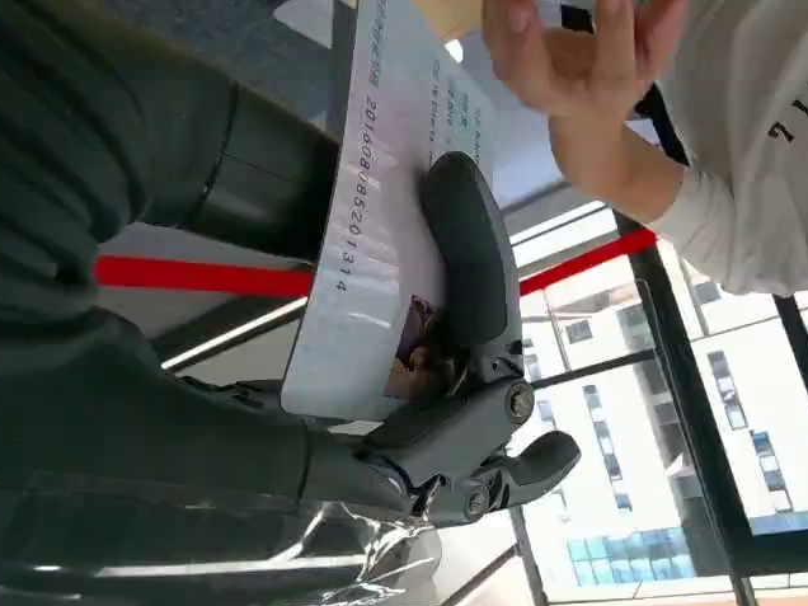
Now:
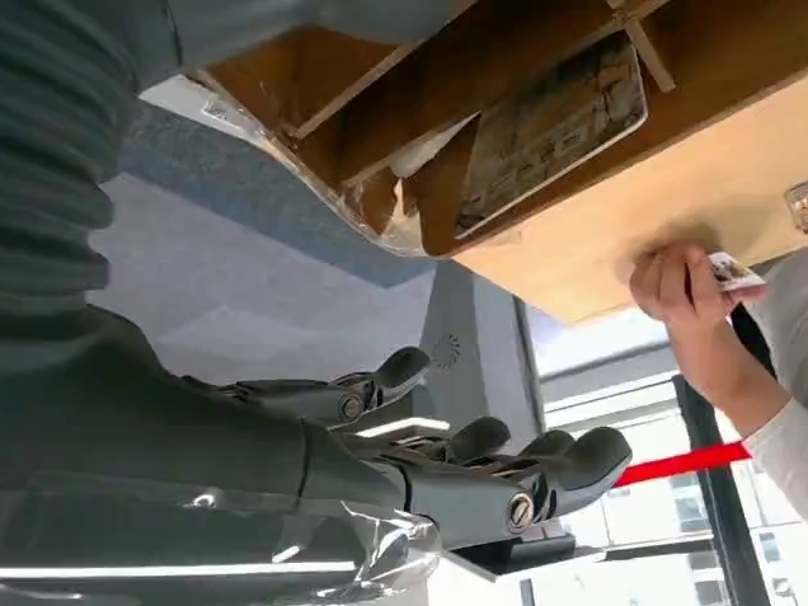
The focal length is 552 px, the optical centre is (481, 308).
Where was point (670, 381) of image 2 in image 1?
[611, 216]
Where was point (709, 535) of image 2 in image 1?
[655, 354]
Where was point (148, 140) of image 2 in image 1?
out of view
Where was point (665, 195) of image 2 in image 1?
out of view
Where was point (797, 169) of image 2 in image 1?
out of view
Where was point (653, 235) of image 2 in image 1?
out of view
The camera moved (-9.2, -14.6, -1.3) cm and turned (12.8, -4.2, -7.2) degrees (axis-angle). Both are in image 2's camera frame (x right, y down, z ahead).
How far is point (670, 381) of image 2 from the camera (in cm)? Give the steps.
Match in image 1: (611, 216)
Lens distortion: small
Corrected for the turn = (611, 216) rotated by (-12.8, 4.2, 7.2) degrees = (656, 359)
Shift in y = 359 - 381 = -22 px
Pixels from centre = 359 - 308 = 51 px
Depth = (focal length * move down - pixels from centre * move ahead) / shift = (552 * (-14.6) - 51 * (-1.3)) / (-22) = (-8059.2 - (-66.3)) / (-22) = -7992.9 / (-22) = 363.3 cm
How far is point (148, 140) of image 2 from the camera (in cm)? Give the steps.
Match in image 1: out of view, so can't triangulate
Depth by eye: about 133.5 cm
